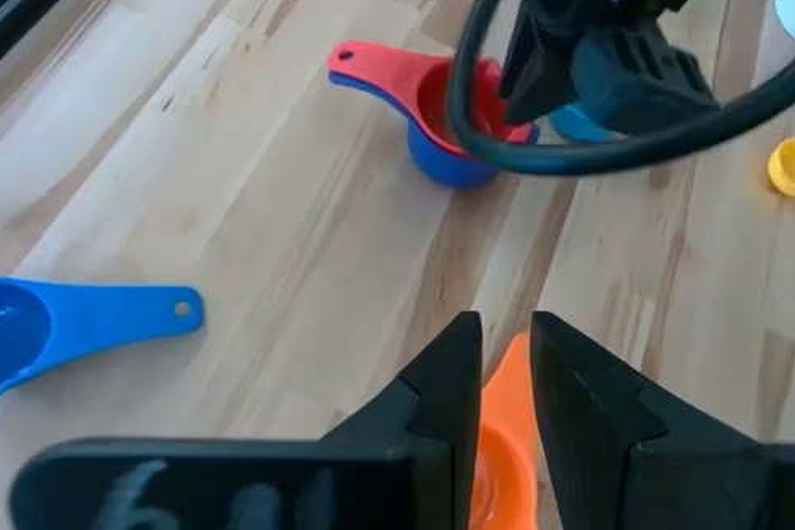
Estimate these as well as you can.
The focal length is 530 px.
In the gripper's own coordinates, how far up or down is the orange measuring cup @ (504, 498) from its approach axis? down by 0.187 m
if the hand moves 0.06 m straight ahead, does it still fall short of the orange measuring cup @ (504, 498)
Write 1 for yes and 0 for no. 1
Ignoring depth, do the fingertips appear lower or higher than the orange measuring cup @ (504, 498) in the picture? higher
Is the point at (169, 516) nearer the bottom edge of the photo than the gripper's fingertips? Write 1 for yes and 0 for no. 1
